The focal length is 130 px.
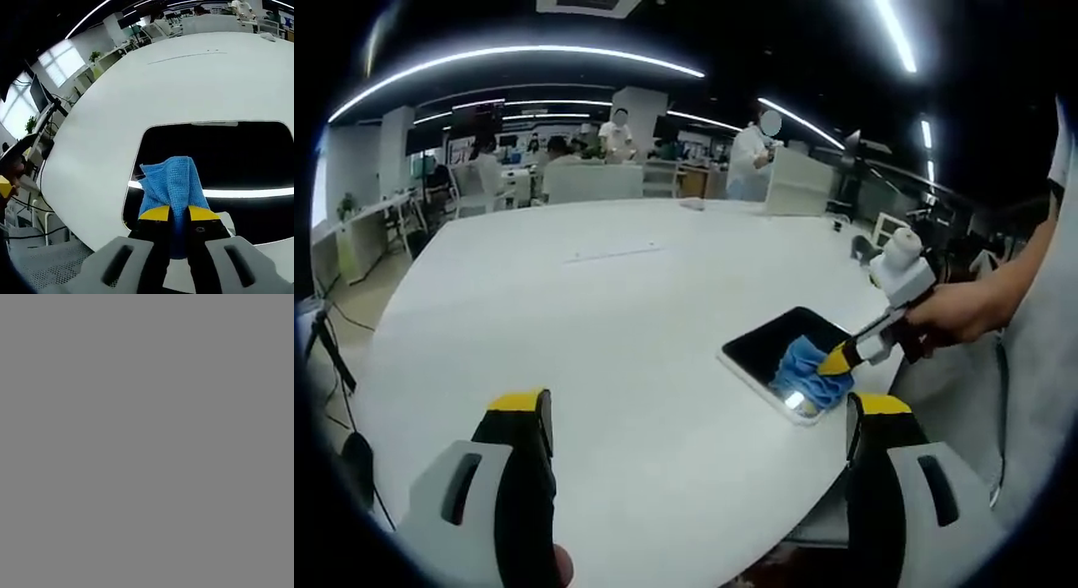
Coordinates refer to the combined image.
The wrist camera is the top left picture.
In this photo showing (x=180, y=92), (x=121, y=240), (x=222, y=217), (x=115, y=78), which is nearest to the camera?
(x=121, y=240)

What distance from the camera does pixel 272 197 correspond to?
0.077 m

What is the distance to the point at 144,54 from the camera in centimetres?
62.0

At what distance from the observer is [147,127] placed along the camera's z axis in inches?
8.87

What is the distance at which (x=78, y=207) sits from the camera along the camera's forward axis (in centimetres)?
20.5

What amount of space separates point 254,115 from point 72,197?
1.202 ft

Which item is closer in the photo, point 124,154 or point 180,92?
point 124,154

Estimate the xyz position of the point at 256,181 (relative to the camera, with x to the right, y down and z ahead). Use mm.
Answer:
(116, 38, 97)

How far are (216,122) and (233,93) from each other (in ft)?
0.283

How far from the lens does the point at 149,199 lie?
0.122 metres

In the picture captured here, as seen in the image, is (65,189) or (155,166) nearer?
(155,166)

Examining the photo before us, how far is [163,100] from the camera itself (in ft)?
0.821

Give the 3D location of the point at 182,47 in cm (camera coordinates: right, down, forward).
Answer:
(13.7, -46.5, 45.5)

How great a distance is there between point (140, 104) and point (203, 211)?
0.813ft

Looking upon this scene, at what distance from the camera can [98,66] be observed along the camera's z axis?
10.321 feet

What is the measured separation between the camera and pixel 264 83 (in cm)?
16.0

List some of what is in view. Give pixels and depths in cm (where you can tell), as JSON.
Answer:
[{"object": "white round table", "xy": [201, 85], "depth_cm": 22.8}, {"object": "blue cleaning cloth", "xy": [170, 184], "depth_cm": 10.6}, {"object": "dark rectangular mirror", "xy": [238, 160]}]

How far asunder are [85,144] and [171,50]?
546mm
